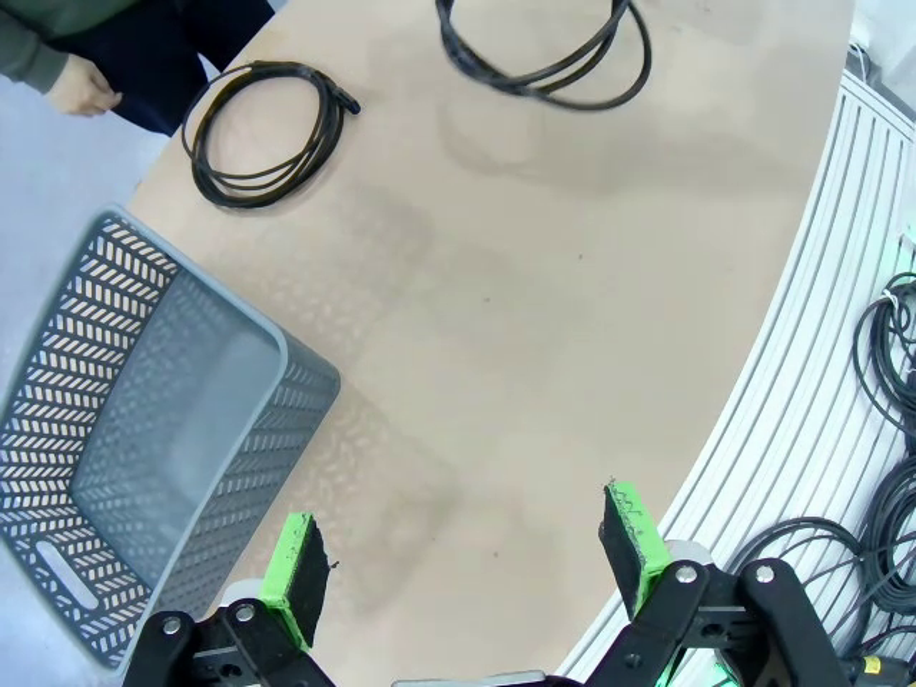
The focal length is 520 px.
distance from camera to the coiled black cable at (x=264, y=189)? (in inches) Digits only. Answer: 17.4
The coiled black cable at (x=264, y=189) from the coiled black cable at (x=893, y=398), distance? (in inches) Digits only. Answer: 29.5
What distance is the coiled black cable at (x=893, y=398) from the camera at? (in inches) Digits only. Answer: 18.5
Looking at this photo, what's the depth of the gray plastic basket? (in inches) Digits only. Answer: 16.7
